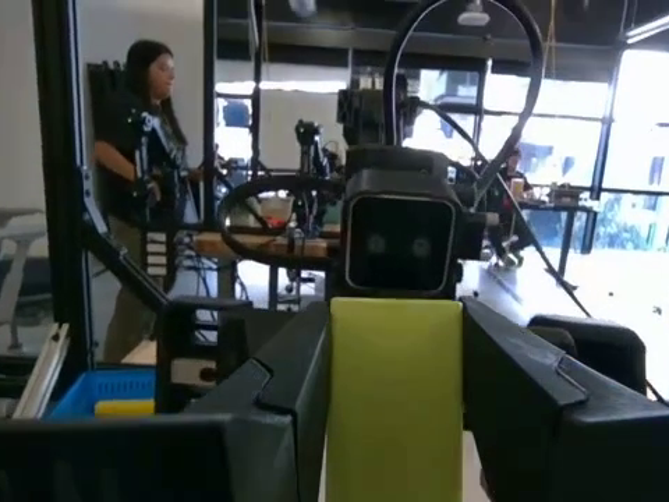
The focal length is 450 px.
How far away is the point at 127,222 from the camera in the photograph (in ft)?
5.591

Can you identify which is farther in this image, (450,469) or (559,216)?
(559,216)

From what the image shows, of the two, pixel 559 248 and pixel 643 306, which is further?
pixel 559 248

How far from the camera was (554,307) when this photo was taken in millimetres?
3232

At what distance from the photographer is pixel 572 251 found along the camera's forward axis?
4224 mm

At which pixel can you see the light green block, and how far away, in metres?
(395, 377), 0.097 metres

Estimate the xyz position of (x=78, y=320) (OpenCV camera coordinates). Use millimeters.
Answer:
(-311, 84, 568)

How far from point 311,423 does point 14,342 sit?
2.255m

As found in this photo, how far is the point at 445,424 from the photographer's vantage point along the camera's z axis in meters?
0.098

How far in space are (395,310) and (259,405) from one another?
4.5 centimetres

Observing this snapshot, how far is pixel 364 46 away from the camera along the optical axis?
4047mm

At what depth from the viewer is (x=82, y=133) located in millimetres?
531

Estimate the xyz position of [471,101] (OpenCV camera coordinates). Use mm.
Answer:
(1298, -1412, 4181)

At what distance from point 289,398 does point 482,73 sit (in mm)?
4596

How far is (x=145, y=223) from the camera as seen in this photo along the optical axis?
1699mm

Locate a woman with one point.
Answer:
[145,96]

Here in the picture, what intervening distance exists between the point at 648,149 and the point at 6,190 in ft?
16.039

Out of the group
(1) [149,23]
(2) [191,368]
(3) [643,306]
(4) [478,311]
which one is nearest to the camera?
(4) [478,311]

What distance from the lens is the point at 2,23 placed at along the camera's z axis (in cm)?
247.3
